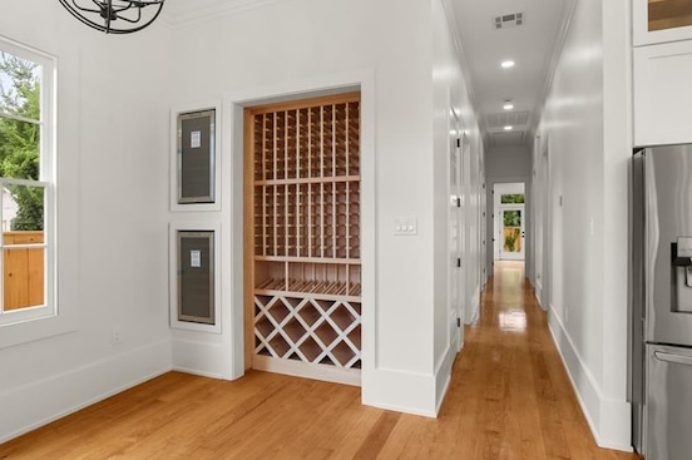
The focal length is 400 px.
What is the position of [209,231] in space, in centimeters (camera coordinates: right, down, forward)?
(-111, 1, 329)

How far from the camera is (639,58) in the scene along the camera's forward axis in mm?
2158

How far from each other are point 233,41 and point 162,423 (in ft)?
9.21

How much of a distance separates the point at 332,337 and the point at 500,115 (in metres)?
5.15

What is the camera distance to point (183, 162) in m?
3.40

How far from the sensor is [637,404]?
2.11 m

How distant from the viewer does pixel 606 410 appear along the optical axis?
2220mm

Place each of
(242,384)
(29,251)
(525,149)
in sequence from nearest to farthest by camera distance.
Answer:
(29,251), (242,384), (525,149)

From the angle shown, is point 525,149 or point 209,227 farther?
point 525,149

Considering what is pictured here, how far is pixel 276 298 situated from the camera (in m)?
3.37

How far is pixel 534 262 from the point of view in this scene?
24.2ft

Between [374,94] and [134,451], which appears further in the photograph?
[374,94]

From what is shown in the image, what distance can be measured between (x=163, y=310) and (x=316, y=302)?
4.39 feet

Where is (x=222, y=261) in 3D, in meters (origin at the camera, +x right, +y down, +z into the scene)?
(-0.99, 0.25, 3.23)

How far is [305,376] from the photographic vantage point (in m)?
3.21

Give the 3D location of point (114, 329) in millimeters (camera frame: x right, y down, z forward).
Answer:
(-1721, 737, 2992)

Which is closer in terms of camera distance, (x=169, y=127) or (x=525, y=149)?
(x=169, y=127)

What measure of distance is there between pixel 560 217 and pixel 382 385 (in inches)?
102

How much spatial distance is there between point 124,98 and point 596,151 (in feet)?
10.9

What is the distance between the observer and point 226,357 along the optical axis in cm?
322

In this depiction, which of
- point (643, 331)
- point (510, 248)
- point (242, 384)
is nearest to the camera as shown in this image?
point (643, 331)

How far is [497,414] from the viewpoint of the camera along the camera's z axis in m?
2.62

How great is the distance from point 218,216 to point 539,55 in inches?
144
